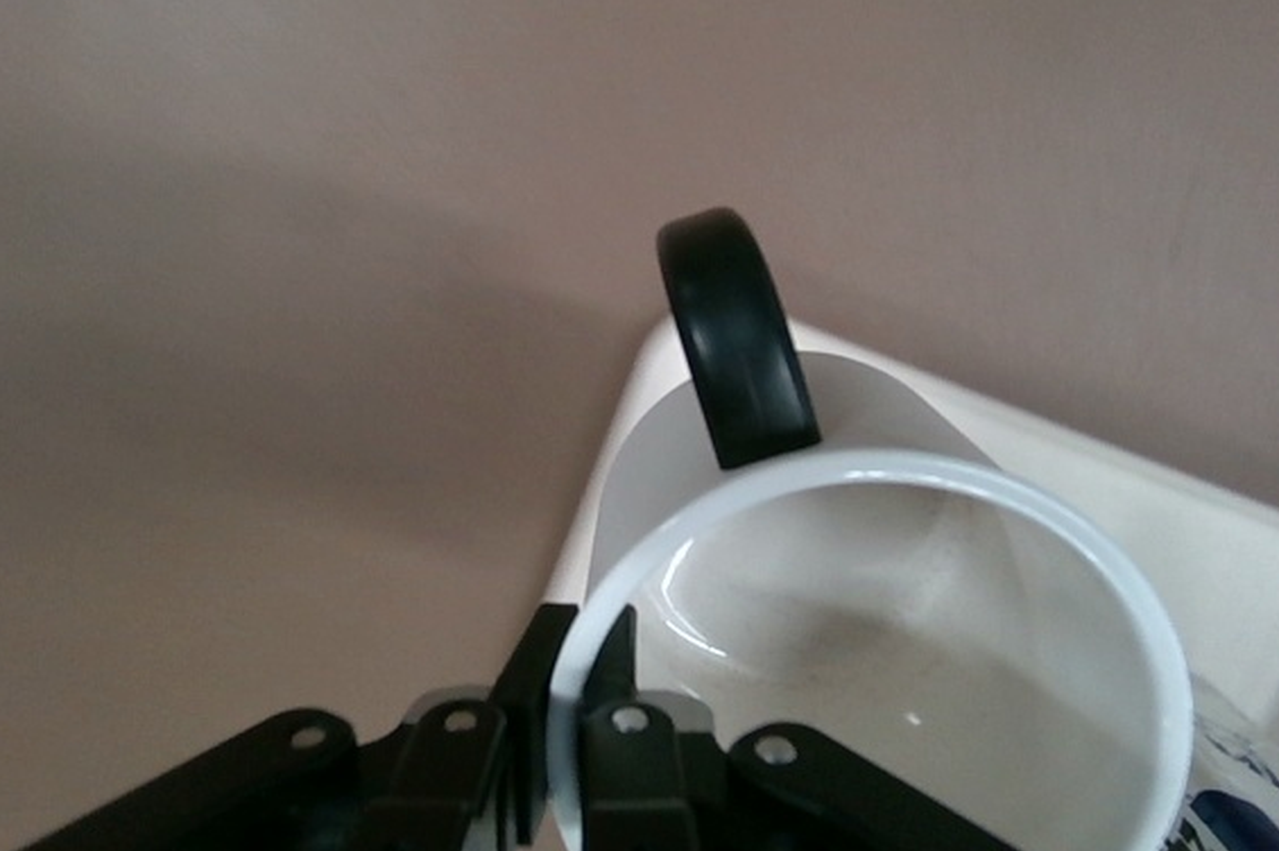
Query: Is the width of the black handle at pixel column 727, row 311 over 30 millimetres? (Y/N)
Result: N
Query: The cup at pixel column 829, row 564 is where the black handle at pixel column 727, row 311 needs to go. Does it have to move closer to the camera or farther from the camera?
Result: farther
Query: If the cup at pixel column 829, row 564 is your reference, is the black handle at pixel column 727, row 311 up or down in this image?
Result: up
